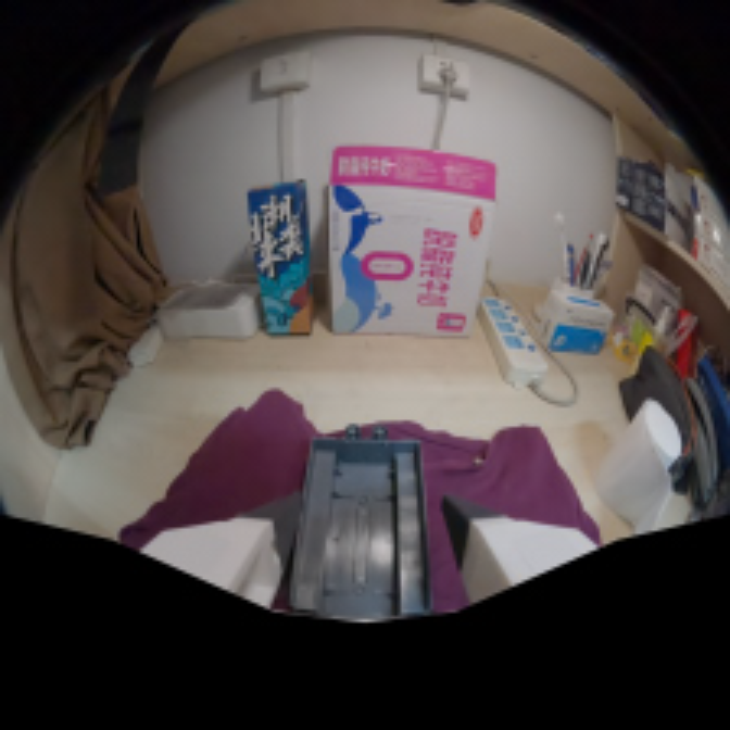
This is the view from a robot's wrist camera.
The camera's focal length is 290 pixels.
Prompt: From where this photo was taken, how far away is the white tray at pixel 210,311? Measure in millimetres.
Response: 404 mm

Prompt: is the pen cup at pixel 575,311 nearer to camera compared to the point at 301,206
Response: nope

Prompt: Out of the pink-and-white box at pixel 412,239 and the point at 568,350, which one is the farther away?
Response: the point at 568,350

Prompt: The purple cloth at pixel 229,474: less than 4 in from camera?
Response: nope

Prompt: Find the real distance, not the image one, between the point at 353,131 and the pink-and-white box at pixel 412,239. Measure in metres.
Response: 0.275 m

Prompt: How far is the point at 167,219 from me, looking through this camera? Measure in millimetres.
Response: 458 mm

